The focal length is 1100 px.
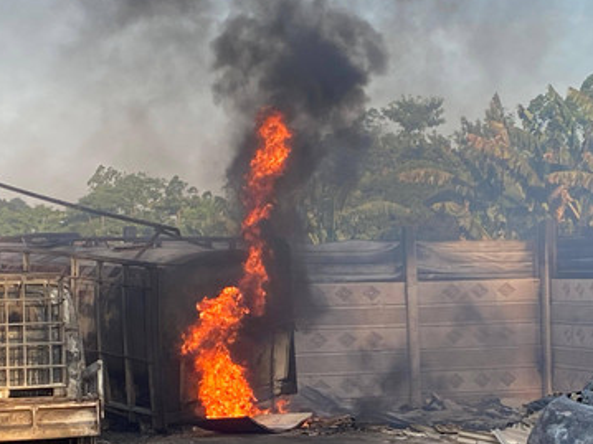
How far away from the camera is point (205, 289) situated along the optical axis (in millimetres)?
16532

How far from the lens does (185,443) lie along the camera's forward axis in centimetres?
1528

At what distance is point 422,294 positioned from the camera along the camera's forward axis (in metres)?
23.1

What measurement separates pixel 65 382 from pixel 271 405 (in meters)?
5.41

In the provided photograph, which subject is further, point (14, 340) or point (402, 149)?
point (402, 149)

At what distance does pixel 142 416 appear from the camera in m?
16.2

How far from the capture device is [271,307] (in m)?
17.5

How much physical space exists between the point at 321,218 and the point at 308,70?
11.1 metres

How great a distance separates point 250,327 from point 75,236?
4063 millimetres

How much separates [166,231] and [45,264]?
2.07 m

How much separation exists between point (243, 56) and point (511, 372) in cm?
917

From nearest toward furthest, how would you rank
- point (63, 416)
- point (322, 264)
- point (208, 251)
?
point (63, 416) < point (208, 251) < point (322, 264)

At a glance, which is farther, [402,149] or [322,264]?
[402,149]

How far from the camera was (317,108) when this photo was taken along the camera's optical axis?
757 inches

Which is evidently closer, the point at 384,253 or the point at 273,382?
the point at 273,382

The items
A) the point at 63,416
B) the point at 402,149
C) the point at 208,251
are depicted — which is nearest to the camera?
the point at 63,416

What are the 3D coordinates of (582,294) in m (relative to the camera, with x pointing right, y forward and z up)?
(5.79, 22.55, -1.48)

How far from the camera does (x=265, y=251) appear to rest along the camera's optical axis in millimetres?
17409

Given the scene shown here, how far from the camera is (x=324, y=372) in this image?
74.1 ft

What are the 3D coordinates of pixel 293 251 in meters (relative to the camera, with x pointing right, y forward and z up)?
(-0.06, 19.16, -0.52)

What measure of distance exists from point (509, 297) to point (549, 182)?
7.81 m

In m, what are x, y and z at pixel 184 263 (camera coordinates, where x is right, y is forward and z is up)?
(-1.66, 16.23, -0.61)

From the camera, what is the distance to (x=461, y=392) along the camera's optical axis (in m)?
23.3
